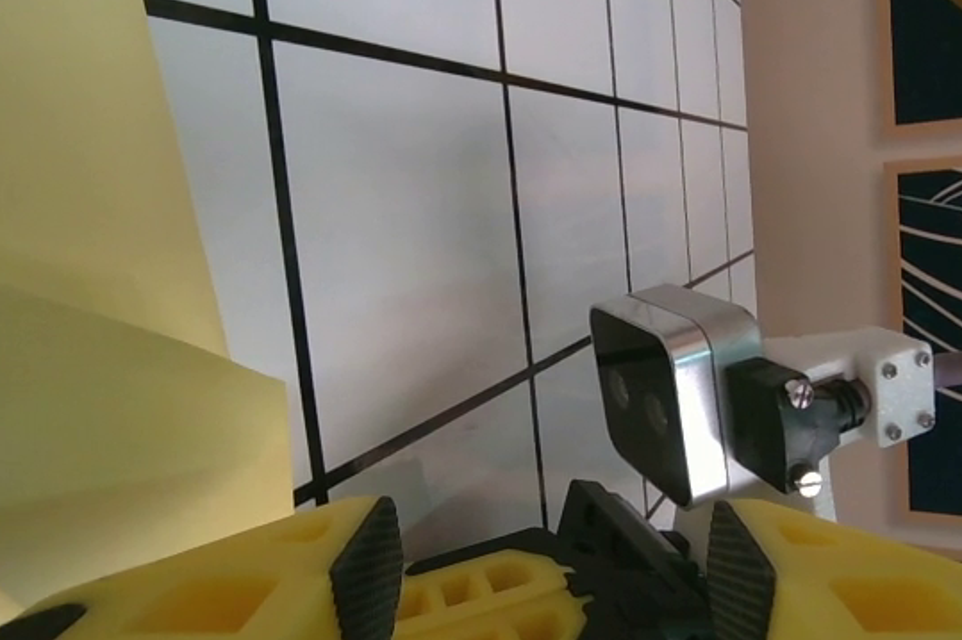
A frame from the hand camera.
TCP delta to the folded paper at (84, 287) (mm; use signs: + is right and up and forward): -76, 20, 32
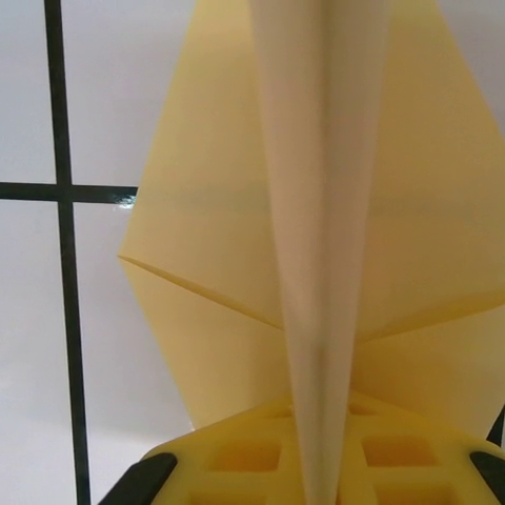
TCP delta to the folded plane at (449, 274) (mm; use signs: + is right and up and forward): 26, 31, 7
